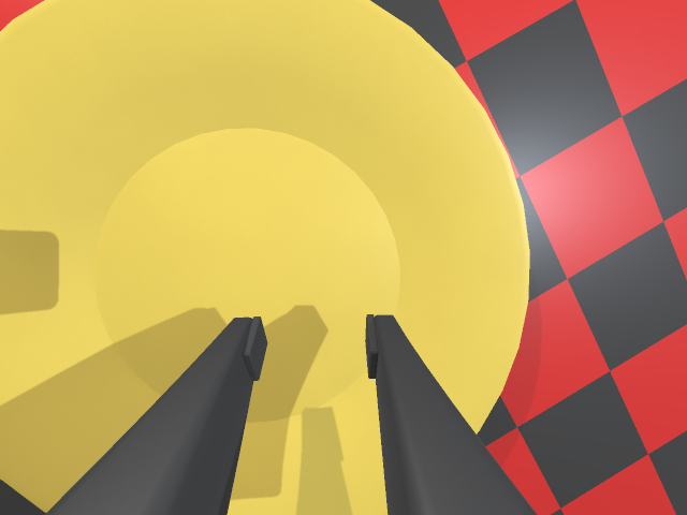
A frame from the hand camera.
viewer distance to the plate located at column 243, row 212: 122 mm.
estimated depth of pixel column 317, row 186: 124 mm.
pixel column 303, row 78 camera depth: 112 mm.
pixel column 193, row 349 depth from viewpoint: 127 mm.
